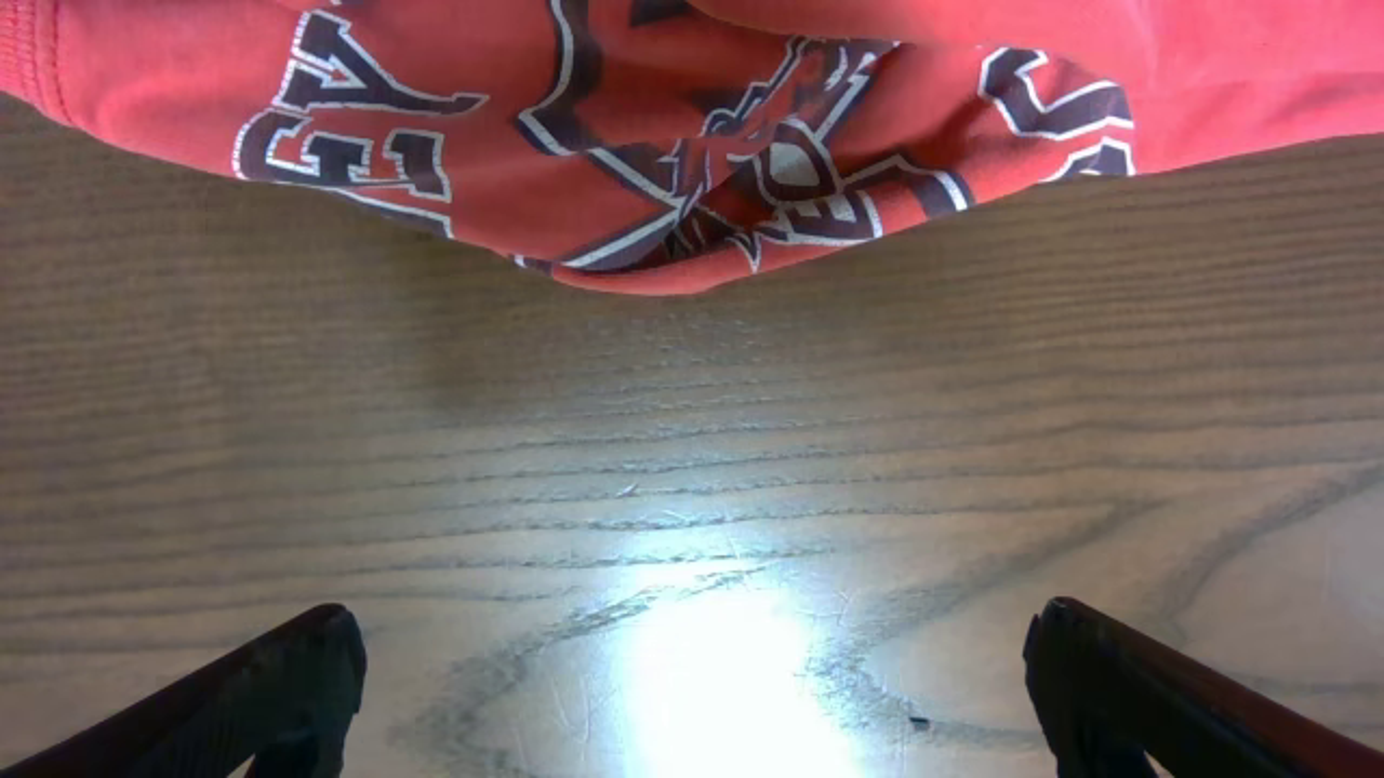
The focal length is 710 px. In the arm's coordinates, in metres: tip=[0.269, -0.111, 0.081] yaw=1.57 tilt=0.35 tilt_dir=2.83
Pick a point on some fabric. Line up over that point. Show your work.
Fabric: at (660, 143)
Going straight down, the gripper lands at: (655, 476)
Gap right in the picture ≈ 0.000 m
Gap up in the picture ≈ 0.081 m
Picture right, in the arm's axes = (cos(yaw), sin(yaw)) = (cos(1.57), sin(1.57)) = (0.001, 1.000)
Picture up, in the arm's axes = (-sin(yaw), cos(yaw)) = (-1.000, 0.001)
Move = gap right * picture right + gap up * picture up = 0.000 * (0.001, 1.000) + 0.081 * (-1.000, 0.001) = (-0.081, 0.000) m
Goal = tip + move = (0.269, -0.111) + (-0.081, 0.000) = (0.188, -0.111) m
Distance to move = sqrt((-0.081)^2 + 0.000^2) = 0.081 m
Lined up to begin with (within 0.02 m)? 0.081 >= 0.02, so no
